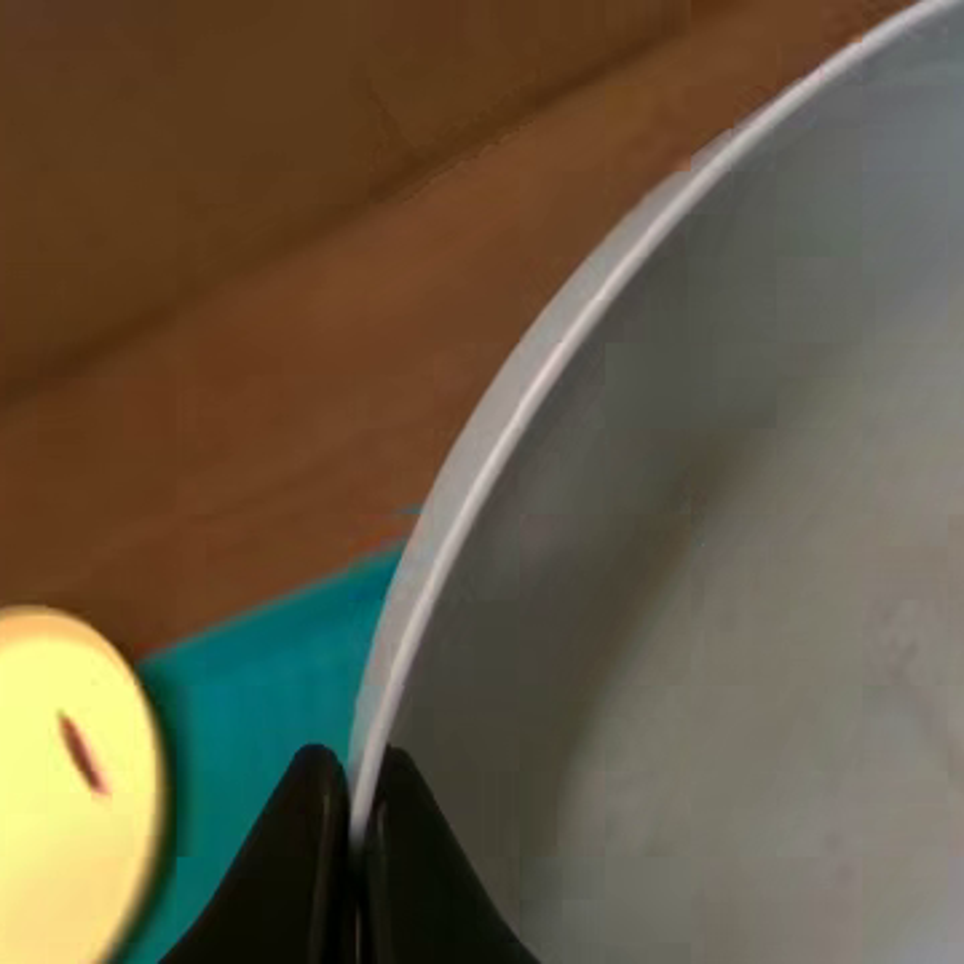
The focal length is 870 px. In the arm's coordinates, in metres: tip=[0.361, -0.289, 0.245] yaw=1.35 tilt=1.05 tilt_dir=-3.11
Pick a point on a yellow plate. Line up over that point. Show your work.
Yellow plate: at (6, 793)
Going straight down, the gripper lands at: (652, 934)
Offset right in the image ≈ -0.296 m
Offset up in the image ≈ 0.068 m
Image right, in the arm's axes = (cos(yaw), sin(yaw)) = (cos(1.35), sin(1.35)) = (0.219, 0.976)
Image up, in the arm's axes = (-sin(yaw), cos(yaw)) = (-0.976, 0.219)
Move = offset right * image right + offset up * image up = -0.296 * (0.219, 0.976) + 0.068 * (-0.976, 0.219) = (-0.131, -0.274) m
New position = tip + move = (0.361, -0.289) + (-0.131, -0.274) = (0.230, -0.563) m
Distance to move = sqrt((-0.131)^2 + (-0.274)^2) = 0.304 m
Already lined up (within 0.02 m)? 0.304 >= 0.02, so no
